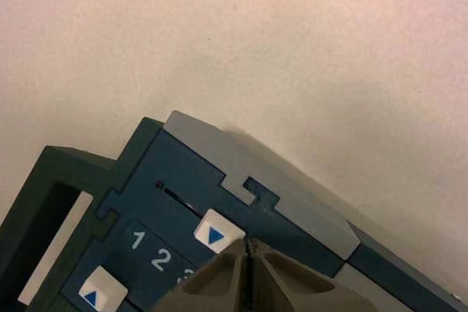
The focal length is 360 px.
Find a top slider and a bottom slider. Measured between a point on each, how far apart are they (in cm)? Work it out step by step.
Top slider: at (218, 234), depth: about 15.7 cm
Bottom slider: at (103, 289), depth: about 16.0 cm
Gap in the image plane: about 5.8 cm
Depth gap = 16.0 - 15.7 = 0.3 cm
Straight-line distance = sqrt(gap in the image plane^2 + depth gap^2) = sqrt(5.8^2 + 0.3^2) = 5.8 cm
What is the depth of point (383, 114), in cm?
22.0
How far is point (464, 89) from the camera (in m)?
0.209
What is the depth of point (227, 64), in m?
0.240
